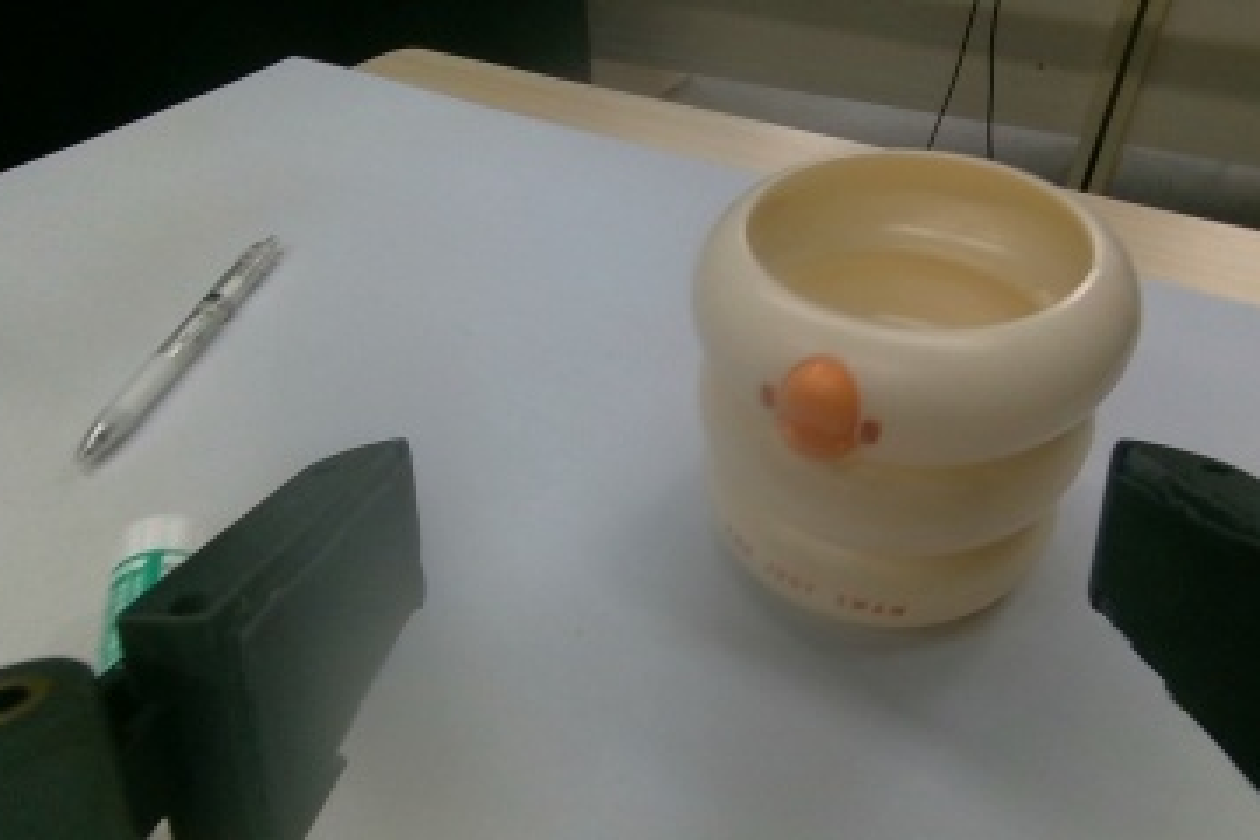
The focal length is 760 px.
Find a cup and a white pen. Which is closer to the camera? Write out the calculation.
Cup: at (887, 236), depth: about 21.1 cm
White pen: at (155, 376), depth: about 30.7 cm
Depths: 21.1 < 30.7
Closer: cup
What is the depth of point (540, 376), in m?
0.296
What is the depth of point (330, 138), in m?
0.472
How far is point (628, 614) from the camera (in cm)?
21.9
